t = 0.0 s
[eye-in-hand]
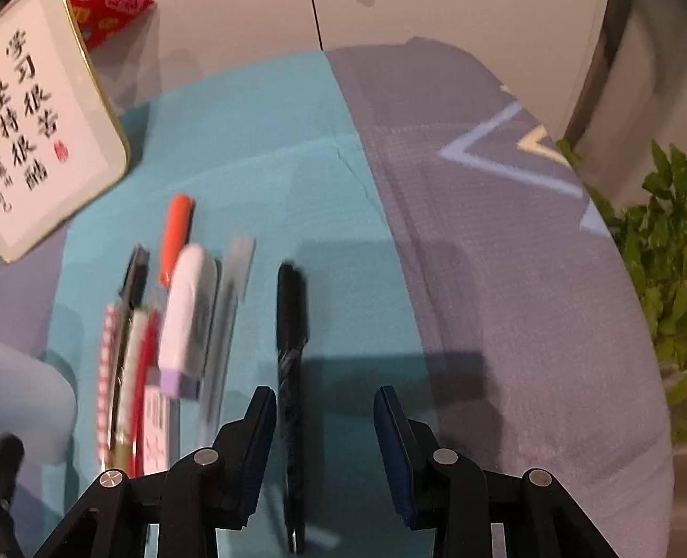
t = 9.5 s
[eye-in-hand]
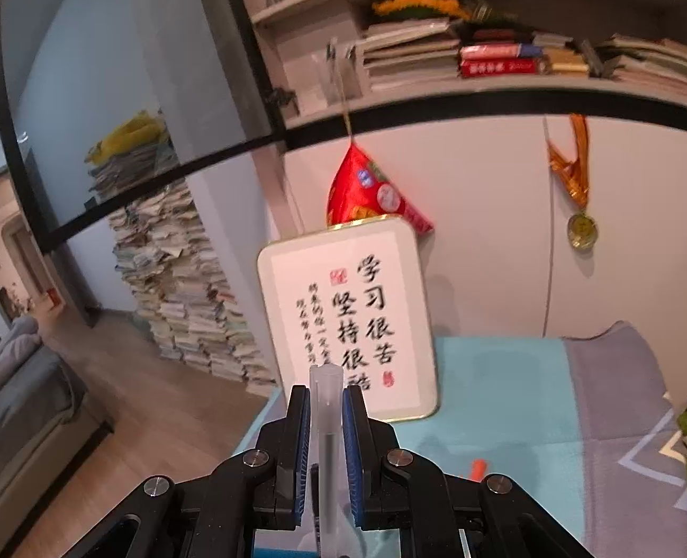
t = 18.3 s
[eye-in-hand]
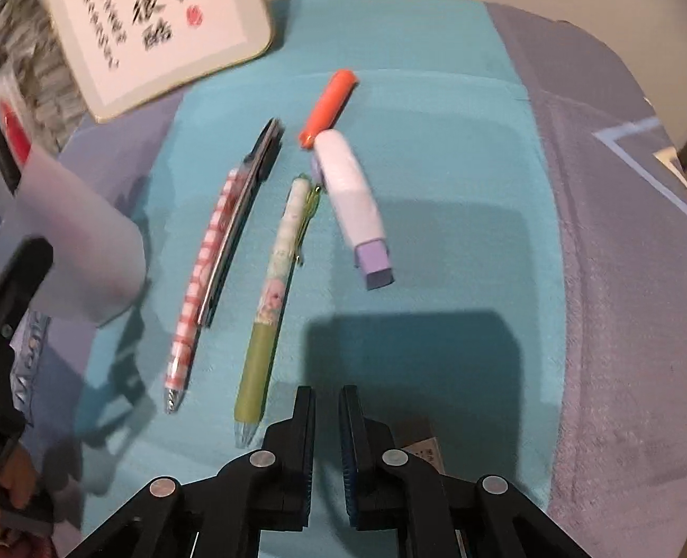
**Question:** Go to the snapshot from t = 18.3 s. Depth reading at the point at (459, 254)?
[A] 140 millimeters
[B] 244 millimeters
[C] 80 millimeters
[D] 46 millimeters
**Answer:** A

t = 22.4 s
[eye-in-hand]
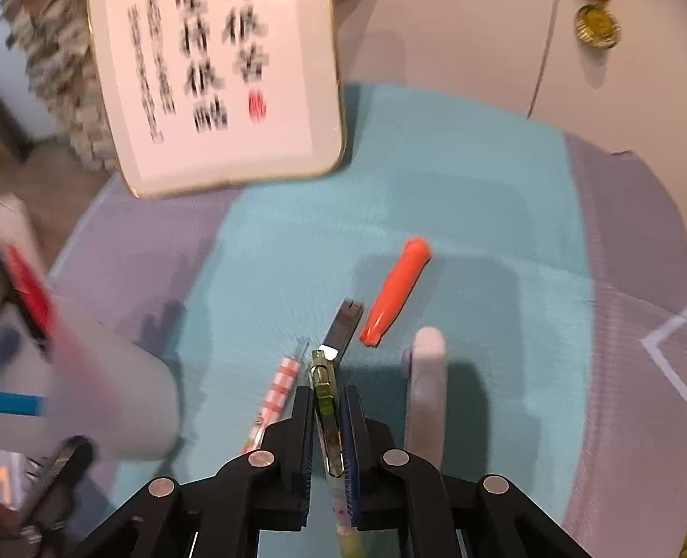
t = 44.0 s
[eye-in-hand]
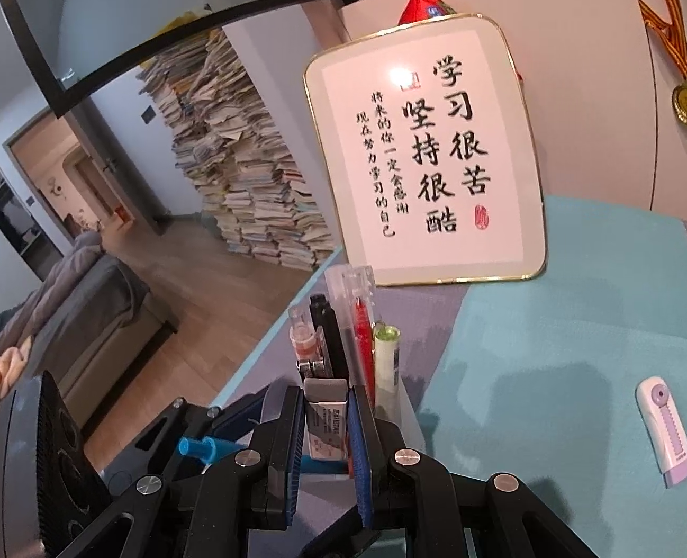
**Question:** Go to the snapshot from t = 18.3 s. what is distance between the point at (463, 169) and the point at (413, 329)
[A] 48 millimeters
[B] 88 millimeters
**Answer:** B

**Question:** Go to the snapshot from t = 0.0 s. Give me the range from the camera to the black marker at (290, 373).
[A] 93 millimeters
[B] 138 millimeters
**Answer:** B

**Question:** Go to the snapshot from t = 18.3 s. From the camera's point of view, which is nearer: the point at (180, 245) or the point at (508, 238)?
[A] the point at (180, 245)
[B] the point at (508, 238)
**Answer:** B

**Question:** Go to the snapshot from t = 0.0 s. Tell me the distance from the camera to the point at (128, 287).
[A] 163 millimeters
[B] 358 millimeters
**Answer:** A

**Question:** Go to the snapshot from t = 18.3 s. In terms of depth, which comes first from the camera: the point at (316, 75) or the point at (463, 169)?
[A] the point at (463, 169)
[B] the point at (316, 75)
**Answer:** A

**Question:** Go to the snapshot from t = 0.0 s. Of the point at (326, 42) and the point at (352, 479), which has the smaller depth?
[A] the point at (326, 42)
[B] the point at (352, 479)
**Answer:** B

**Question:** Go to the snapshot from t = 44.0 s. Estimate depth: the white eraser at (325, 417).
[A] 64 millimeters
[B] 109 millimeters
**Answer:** B

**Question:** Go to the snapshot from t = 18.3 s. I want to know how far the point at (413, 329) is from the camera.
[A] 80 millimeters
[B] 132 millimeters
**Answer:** B

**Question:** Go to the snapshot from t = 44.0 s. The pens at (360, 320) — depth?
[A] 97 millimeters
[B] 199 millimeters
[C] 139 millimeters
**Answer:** C

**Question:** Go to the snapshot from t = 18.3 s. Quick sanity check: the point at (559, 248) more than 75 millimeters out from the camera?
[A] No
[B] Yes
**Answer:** B

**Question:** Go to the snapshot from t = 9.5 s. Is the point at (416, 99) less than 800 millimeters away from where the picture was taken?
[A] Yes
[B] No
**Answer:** A

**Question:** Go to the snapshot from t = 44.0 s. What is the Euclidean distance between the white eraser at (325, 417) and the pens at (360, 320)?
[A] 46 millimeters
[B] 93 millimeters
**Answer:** A

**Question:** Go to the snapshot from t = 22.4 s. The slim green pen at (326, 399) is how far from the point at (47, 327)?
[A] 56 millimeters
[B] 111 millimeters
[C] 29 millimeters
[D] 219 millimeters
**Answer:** B

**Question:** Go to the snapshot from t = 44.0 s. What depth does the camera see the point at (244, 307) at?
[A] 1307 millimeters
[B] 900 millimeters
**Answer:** A

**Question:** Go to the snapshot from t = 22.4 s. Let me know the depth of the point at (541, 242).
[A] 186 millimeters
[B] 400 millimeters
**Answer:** A

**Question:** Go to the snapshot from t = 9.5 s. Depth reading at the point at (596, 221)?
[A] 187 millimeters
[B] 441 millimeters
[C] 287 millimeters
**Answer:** B

